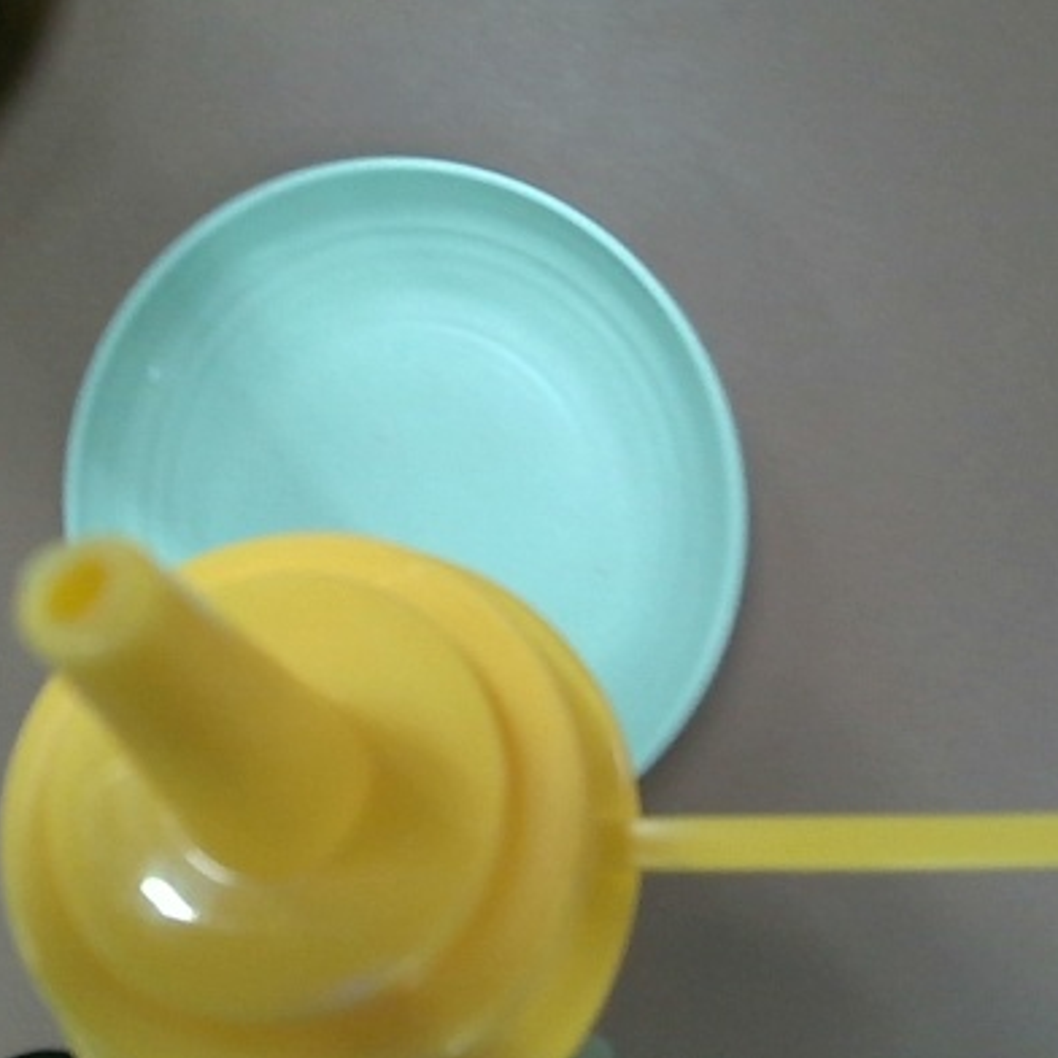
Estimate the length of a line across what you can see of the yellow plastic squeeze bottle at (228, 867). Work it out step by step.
Real span: about 6.1 cm
Edge pixels: (4, 867), (632, 867)
Apparent span = 632 - 4 = 628 px
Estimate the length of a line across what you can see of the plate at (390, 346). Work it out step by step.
Real span: about 18.7 cm
Edge pixels: (133, 290), (744, 542)
Apparent span = sqrt((744 - 133)^2 + (542 - 290)^2) = 661 px
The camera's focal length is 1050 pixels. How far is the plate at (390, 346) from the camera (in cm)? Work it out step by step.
Depth = focal length * real span / apparent span = 1050 * 18.7 / 661 = 29.7 cm
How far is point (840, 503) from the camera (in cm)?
29.7
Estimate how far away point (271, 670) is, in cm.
8.1
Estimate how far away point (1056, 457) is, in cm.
28.4
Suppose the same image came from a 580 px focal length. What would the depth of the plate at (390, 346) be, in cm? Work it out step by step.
Depth = focal length * real span / apparent span = 580 * 18.7 / 661 = 16.4 cm
